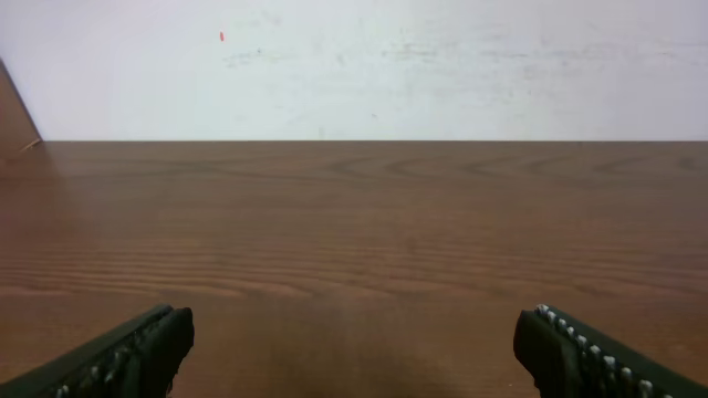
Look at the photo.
Prompt: After going 0.18 m forward, am I still short of the wooden side board @ <357, 255>?
Response: Yep

